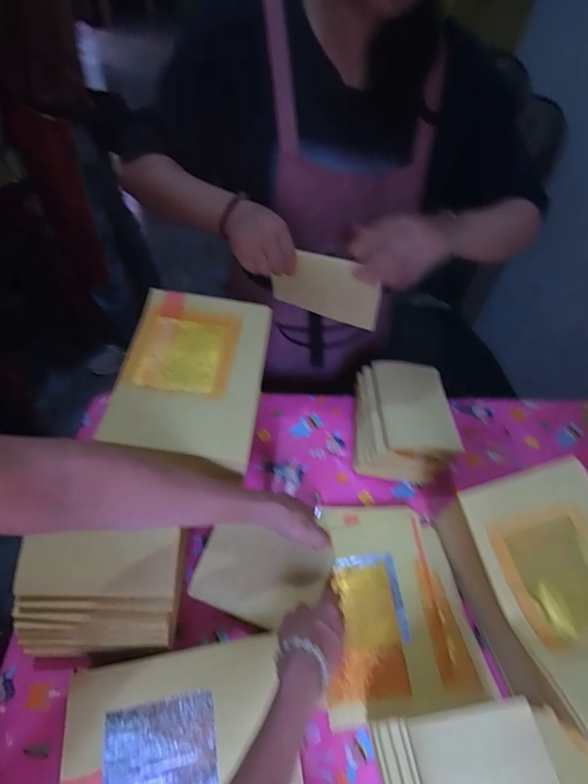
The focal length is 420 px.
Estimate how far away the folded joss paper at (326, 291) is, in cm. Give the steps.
Edges: (271, 277), (378, 312)
Actual span ≈ 15.9 cm
Apparent span = √((378 - 271)² + (312 - 277)²) = 113 px
Depth = focal length × actual span / apparent span = 420 × 15.9 / 113 = 59.1 cm
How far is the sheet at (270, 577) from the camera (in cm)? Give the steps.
Edges: (201, 553), (320, 596)
Actual span ≈ 16.1 cm
Apparent span = √((320 - 201)² + (596 - 553)²) = 127 px
Depth = focal length × actual span / apparent span = 420 × 16.1 / 127 = 53.2 cm
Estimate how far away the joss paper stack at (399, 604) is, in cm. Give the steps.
Edges: (406, 507), (406, 717)
Actual span ≈ 28.0 cm
Apparent span = 717 - 507 = 210 px
Depth = focal length × actual span / apparent span = 420 × 28.0 / 210 = 56.0 cm
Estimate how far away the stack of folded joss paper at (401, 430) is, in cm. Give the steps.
Edges: (409, 363), (410, 483)
Actual span ≈ 19.1 cm
Apparent span = √((410 - 409)² + (483 - 363)²) = 120 px
Depth = focal length × actual span / apparent span = 420 × 19.1 / 120 = 66.9 cm
